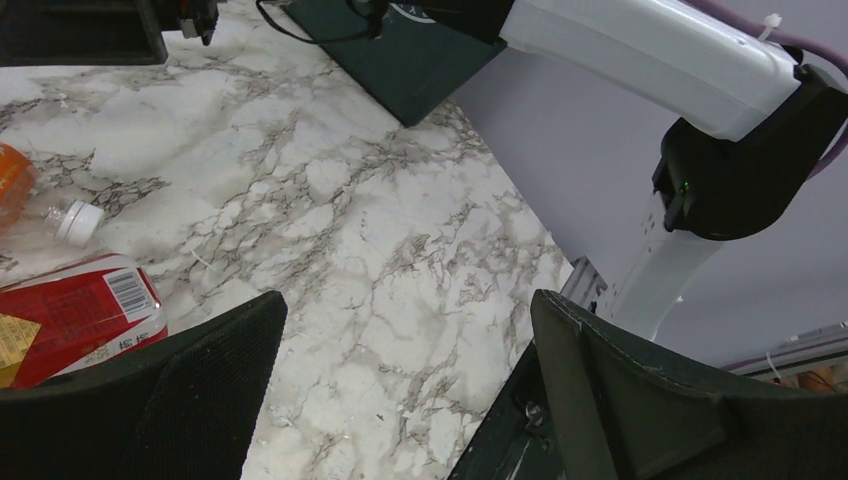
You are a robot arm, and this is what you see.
Operator: Could you estimate how far the plastic bottle at (36, 214) is from the fingertips of the gripper?
(A) 31.4 cm
(B) 8.4 cm
(C) 16.3 cm
Robot: A
